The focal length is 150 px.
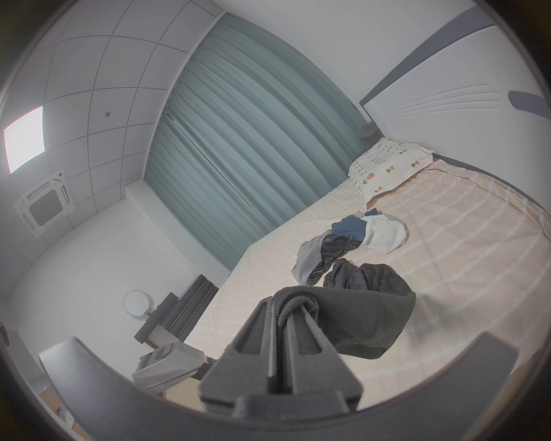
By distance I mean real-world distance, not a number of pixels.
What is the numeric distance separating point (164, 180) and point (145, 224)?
3.287ft

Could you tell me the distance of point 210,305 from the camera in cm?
124.7

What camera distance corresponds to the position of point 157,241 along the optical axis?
2.474 metres

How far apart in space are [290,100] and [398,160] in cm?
127.0

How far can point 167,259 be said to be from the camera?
2473mm

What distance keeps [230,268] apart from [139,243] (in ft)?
6.347

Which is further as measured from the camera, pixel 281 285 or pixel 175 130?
pixel 175 130

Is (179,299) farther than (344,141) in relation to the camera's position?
Yes

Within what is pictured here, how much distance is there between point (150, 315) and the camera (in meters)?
1.844

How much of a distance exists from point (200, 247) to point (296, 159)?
8.371ft

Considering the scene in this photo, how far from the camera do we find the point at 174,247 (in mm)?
2523

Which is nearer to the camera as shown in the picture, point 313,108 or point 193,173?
point 313,108

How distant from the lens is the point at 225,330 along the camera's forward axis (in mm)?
738

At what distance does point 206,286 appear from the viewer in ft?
8.547

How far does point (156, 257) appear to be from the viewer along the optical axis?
234.9cm

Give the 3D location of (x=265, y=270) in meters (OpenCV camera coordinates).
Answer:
(-0.069, 0.355, 1.039)

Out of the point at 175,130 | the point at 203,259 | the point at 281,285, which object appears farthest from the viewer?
the point at 203,259

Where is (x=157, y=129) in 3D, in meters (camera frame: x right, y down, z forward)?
(-1.992, -1.549, 1.845)

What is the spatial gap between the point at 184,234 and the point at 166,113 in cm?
224.2

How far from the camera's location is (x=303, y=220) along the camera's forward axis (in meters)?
1.275

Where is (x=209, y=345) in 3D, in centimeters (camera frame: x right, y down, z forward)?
(-40.4, 76.3, 69.7)

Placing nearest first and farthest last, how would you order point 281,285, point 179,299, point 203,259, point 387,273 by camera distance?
point 387,273, point 281,285, point 179,299, point 203,259

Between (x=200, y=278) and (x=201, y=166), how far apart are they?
6.735 ft
